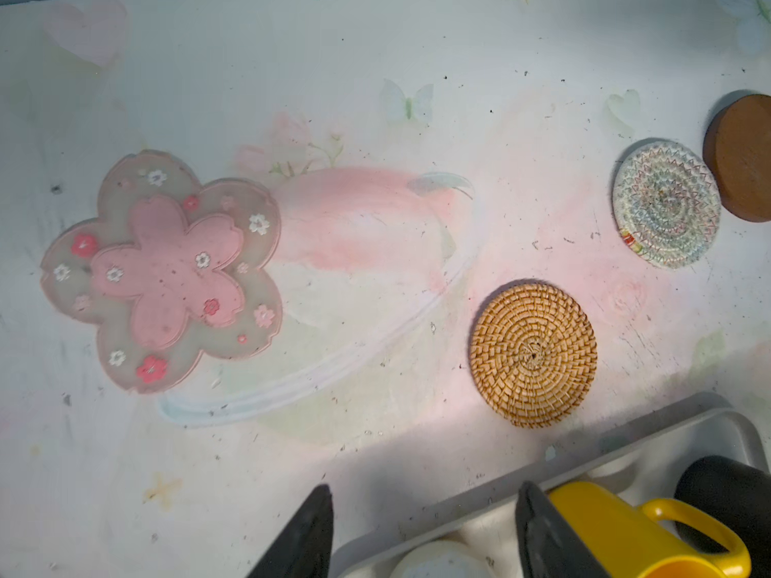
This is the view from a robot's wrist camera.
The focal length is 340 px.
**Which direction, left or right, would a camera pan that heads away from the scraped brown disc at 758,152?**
Left.

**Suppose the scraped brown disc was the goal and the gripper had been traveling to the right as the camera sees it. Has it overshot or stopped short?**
Stopped short.

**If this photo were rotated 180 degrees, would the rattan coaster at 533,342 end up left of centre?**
Yes.

